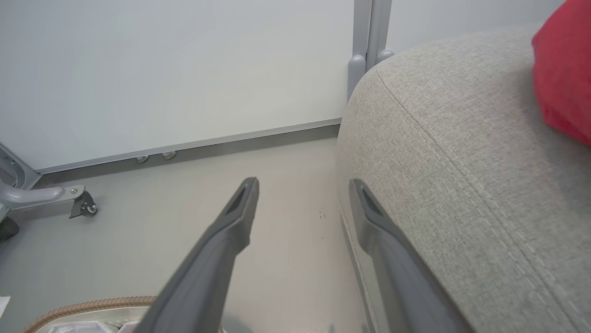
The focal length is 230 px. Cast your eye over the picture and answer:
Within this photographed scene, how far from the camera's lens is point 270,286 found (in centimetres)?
40.9

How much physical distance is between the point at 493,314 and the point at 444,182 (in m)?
0.074

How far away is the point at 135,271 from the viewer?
461 millimetres

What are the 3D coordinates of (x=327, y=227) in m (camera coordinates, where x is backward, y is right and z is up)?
(-0.477, 0.068, -0.130)

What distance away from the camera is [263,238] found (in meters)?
0.477

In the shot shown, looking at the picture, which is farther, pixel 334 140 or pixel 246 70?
pixel 334 140

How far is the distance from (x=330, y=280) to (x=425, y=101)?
34.0 centimetres

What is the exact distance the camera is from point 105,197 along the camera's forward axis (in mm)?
622

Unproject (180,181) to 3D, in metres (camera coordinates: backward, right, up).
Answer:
(-0.626, -0.318, -0.046)

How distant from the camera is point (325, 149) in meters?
0.641

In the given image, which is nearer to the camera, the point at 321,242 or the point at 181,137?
the point at 321,242

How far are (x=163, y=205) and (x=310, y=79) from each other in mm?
484

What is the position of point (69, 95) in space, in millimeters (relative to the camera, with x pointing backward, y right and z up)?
(-495, -518, 159)

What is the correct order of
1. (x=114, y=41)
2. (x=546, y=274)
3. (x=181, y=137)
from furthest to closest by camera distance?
(x=181, y=137), (x=114, y=41), (x=546, y=274)

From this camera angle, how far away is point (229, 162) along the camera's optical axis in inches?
25.80

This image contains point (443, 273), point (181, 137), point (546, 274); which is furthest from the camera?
point (181, 137)

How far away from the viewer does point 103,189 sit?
64.8 centimetres

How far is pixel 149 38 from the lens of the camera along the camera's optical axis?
43.9cm

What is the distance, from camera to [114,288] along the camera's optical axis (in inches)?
17.40

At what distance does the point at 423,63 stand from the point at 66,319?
0.529m

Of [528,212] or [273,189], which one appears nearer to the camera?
[528,212]

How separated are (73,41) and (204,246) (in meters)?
0.603

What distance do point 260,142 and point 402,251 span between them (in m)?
0.657
